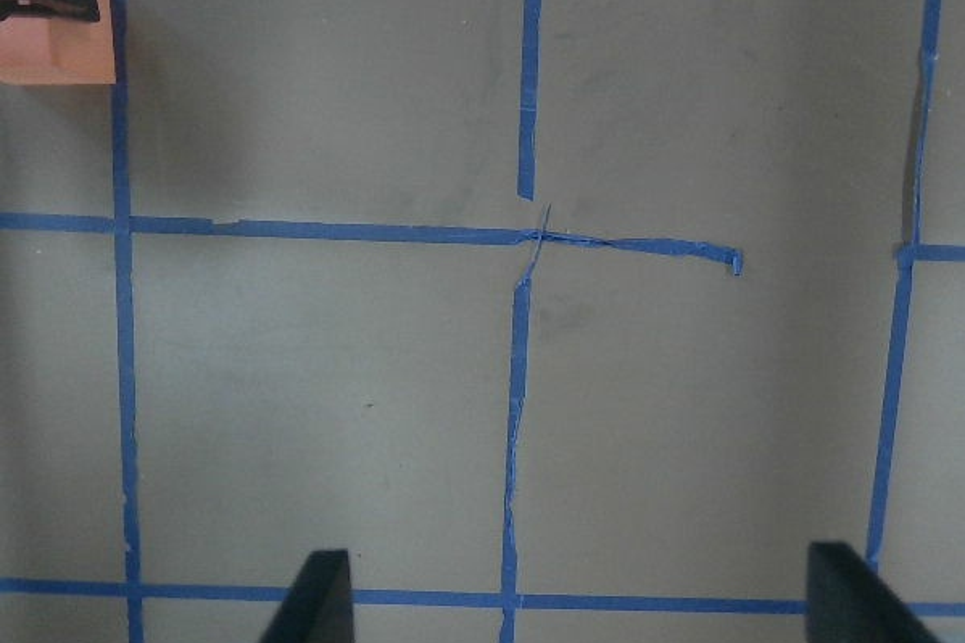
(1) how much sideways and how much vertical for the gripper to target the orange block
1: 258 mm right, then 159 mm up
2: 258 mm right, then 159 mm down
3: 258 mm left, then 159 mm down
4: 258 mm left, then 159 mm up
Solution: 4
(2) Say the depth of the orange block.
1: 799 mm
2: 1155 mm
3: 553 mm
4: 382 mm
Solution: 4
